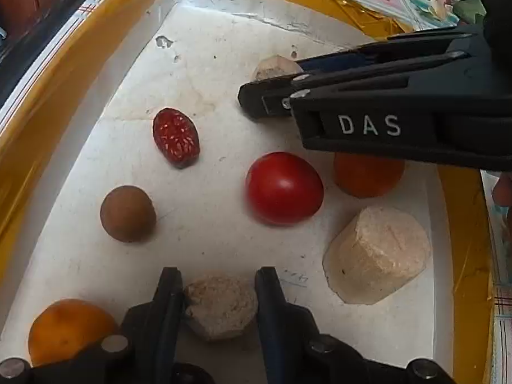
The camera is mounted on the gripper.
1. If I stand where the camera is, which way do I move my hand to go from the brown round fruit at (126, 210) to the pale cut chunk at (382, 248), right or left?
right
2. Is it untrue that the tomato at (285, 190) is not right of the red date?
yes
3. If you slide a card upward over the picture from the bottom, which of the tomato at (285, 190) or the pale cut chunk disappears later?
the tomato
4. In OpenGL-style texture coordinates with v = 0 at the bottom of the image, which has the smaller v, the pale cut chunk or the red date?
the pale cut chunk
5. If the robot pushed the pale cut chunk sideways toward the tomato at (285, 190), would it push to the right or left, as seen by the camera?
left
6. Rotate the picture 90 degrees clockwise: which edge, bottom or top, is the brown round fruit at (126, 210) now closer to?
top
